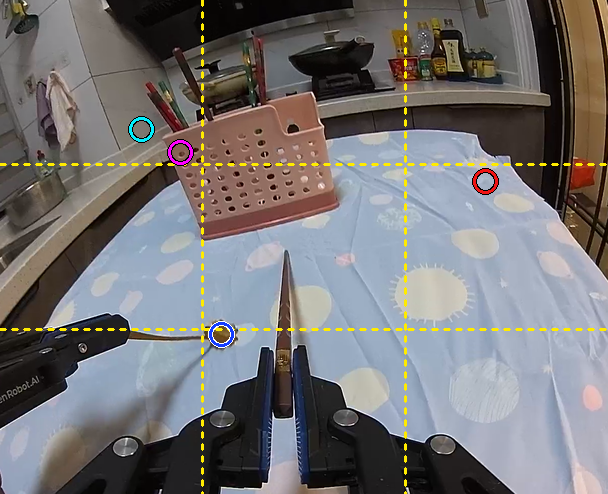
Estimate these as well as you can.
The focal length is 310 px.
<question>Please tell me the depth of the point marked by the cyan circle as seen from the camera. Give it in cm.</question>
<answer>Approximately 103.8 cm</answer>
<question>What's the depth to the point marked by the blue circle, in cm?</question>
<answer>Approximately 23.4 cm</answer>
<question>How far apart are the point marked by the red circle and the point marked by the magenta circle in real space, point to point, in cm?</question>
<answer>Approximately 40.2 cm</answer>
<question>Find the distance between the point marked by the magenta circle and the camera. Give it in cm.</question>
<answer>Approximately 33.9 cm</answer>
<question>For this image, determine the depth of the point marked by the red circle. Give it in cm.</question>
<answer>Approximately 38.3 cm</answer>
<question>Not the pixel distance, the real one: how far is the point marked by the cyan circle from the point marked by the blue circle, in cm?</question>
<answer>Approximately 111.4 cm</answer>
